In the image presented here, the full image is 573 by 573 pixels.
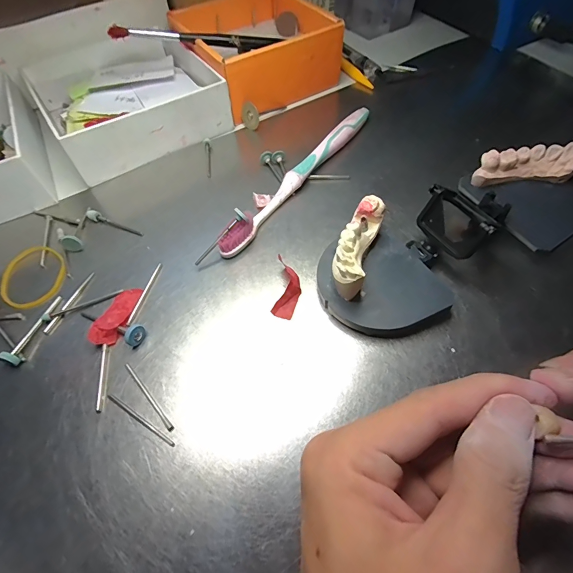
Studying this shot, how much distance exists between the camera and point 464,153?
10.84 inches

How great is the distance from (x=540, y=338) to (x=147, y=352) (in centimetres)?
21.4

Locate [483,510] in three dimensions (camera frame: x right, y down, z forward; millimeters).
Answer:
(51, 59, 89)

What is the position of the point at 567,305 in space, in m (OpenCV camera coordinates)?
(0.162, 0.011, 0.195)

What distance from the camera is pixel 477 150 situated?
0.272 m

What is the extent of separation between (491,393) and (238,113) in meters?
0.280

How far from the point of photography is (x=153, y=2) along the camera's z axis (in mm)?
320

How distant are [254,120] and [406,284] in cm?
19.7

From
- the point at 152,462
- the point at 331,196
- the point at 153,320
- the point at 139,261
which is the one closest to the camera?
the point at 152,462

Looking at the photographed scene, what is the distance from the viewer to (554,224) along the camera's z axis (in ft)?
0.676

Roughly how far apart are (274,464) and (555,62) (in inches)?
17.50

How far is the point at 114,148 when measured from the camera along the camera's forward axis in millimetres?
254

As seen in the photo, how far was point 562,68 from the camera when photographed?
1.088ft

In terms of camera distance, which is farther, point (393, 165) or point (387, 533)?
point (393, 165)

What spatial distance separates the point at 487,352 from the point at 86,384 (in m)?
0.211

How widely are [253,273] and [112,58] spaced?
0.896ft

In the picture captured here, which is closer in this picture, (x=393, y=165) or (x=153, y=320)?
(x=153, y=320)

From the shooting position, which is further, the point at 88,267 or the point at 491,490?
the point at 88,267

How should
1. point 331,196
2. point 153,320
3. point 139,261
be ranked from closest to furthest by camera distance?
1. point 153,320
2. point 139,261
3. point 331,196

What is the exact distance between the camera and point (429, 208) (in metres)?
0.201

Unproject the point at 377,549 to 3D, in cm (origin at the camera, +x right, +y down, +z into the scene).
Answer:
(2.4, 7.0, 9.0)

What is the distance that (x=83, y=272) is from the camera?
217mm

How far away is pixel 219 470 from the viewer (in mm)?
153
